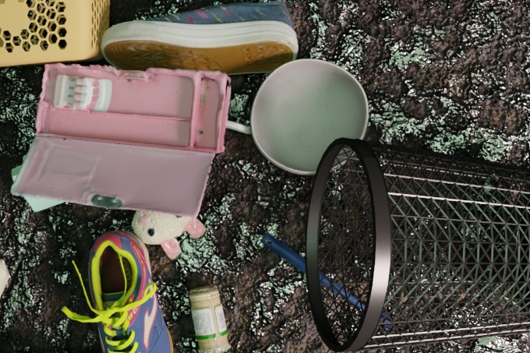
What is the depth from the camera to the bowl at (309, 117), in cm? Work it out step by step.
Opposite edges: (250, 117), (369, 117)
Physical size across the view ≈ 13.9 cm
Apparent size = 369 - 250 = 119 px
Focal length ≈ 720 px
Distance from the camera = focal length × physical size / apparent size = 720 × 13.9 / 119 = 84.1 cm
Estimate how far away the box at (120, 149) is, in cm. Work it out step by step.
Opposite edges: (30, 145), (224, 146)
Physical size across the view ≈ 22.2 cm
Apparent size = √((224 - 30)² + (146 - 145)²) = 194 px
Distance from the camera = focal length × physical size / apparent size = 720 × 22.2 / 194 = 82.4 cm
